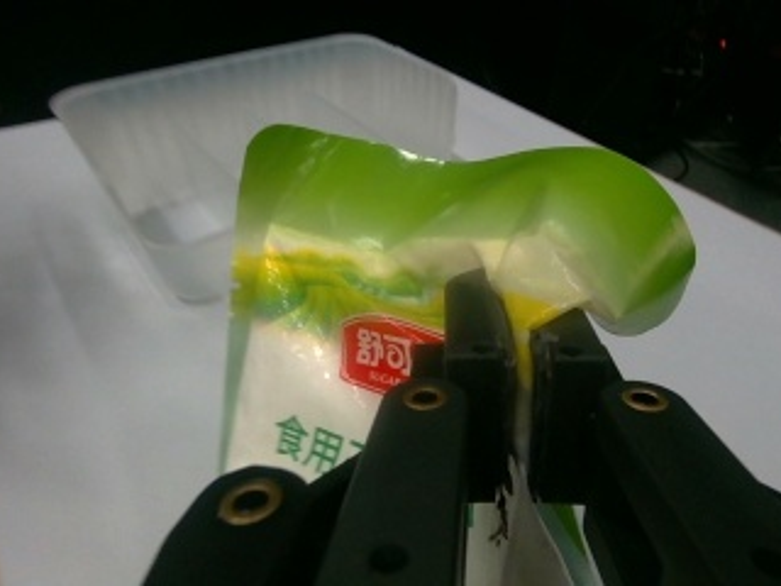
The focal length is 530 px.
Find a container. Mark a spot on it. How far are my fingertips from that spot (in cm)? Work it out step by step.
Where the fingertips would meet: at (492, 323), depth ≈ 11.2 cm
Container: at (162, 125), depth ≈ 37.8 cm
Forward = object depth - fingertip depth = 37.8 - 11.2 = 26.6 cm
Right of the fingertips ≈ -21.5 cm
Down from the fingertips ≈ -12.6 cm
Straight-line distance = √(forward² + right² + down²) = √(26.6² + (-21.5)² + (-12.6)²) = 36.4 cm
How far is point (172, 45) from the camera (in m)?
1.107
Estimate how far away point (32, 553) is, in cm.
21.6
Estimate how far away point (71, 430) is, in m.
0.258
